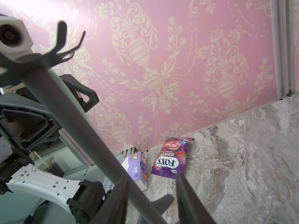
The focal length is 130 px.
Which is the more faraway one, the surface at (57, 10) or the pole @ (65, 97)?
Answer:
The surface at (57, 10).
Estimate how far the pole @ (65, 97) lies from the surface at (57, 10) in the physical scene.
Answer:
0.546 metres.
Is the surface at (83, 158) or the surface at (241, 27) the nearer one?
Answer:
The surface at (241, 27).
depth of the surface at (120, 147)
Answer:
0.704 metres.
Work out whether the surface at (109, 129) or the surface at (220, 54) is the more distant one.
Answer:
The surface at (109, 129).
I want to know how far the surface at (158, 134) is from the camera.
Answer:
0.654 metres.
